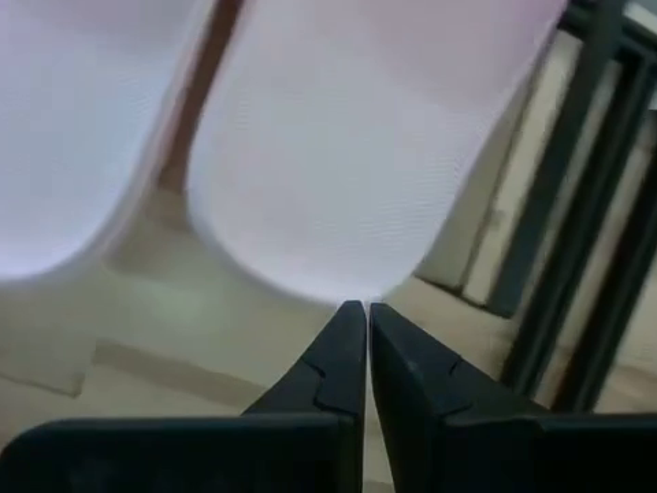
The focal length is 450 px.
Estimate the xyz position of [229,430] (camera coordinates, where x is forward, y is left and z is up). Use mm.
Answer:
(35, 8, -14)

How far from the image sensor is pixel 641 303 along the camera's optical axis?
1.181ft

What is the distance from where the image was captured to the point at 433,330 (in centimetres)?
33.7

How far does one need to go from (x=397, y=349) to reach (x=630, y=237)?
0.36 metres

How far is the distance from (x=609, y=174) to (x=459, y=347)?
177mm

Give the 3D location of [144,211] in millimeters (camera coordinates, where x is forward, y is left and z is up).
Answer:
(294, 121, 23)

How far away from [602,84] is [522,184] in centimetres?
9.9

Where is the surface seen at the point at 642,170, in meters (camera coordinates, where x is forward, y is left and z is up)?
(0.351, -0.253, 0.061)

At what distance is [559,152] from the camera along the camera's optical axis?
1.104 ft

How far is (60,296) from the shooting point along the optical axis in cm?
29.0

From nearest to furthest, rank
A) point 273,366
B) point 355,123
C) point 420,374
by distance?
point 420,374
point 355,123
point 273,366

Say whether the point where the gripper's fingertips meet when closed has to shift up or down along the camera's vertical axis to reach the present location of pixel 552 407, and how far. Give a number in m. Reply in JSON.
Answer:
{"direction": "down", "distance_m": 0.110}

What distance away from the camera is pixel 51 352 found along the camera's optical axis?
293 millimetres

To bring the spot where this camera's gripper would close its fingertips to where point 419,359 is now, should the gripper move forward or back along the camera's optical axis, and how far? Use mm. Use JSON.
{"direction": "back", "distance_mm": 35}

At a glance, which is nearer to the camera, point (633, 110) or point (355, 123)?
point (355, 123)

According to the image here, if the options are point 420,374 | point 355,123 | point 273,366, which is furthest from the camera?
point 273,366

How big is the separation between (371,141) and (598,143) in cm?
26.0

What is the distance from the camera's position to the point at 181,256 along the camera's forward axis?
0.990 feet

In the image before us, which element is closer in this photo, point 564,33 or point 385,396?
point 385,396

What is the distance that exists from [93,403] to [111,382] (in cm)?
1.8

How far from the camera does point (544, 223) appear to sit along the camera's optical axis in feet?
1.09

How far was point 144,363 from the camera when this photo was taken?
1.002ft

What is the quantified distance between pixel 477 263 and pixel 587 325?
0.10m

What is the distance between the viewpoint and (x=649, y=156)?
0.35 meters

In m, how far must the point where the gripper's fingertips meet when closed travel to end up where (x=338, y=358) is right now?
0.04

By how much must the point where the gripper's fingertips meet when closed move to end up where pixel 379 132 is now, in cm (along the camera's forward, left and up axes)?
(6.1, -0.8, 6.2)

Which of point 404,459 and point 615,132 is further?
point 615,132
